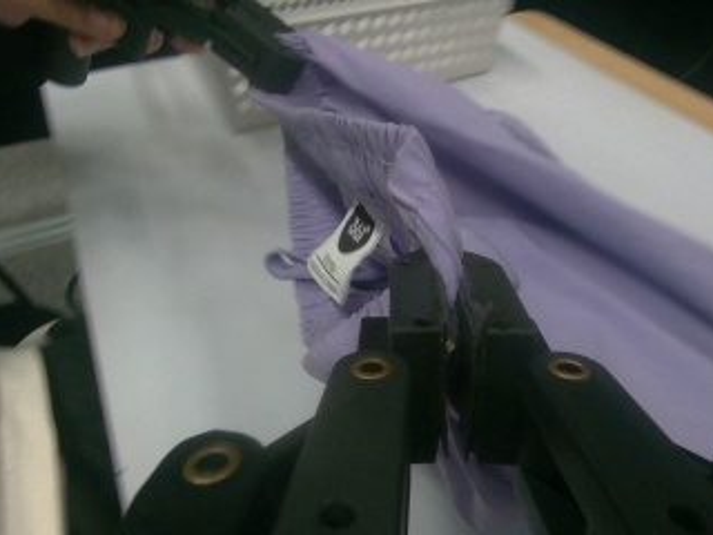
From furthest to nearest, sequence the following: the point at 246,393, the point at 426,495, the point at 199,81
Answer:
the point at 199,81 → the point at 246,393 → the point at 426,495

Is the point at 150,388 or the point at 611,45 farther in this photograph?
the point at 611,45

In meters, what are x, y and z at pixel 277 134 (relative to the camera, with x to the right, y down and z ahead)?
(-0.064, -0.109, 0.402)

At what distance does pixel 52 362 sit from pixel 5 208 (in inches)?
49.65

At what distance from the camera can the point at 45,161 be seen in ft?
4.75

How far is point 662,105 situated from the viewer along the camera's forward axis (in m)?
0.48

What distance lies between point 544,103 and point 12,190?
1.44 meters

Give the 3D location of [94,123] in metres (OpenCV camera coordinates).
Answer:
(-0.217, -0.120, 0.419)

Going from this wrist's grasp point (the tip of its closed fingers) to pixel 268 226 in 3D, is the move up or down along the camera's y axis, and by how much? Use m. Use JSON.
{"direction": "up", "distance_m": 0.034}

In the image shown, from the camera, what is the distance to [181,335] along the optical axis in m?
0.27

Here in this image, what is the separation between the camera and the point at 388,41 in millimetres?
404

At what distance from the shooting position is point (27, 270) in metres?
1.17

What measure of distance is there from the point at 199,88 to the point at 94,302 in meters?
0.25

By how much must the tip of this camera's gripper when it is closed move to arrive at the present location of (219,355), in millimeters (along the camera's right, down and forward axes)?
(-89, 40, 152)

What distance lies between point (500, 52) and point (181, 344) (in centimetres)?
44.6

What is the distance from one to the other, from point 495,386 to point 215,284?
0.806 ft

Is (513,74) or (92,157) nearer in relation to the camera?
(92,157)

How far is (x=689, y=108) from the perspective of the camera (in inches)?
18.70

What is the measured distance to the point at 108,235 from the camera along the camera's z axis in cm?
32.8

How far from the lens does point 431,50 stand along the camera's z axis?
430 mm

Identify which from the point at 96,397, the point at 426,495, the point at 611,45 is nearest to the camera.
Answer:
the point at 426,495

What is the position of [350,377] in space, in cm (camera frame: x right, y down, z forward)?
(-0.1, 1.5, 6.8)

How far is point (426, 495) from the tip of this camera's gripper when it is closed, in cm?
13.6

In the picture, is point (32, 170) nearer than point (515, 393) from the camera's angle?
No

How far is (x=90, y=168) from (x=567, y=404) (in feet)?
1.31

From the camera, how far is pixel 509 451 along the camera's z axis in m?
0.08

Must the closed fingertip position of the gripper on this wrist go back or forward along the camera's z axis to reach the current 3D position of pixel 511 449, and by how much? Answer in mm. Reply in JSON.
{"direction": "back", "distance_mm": 36}
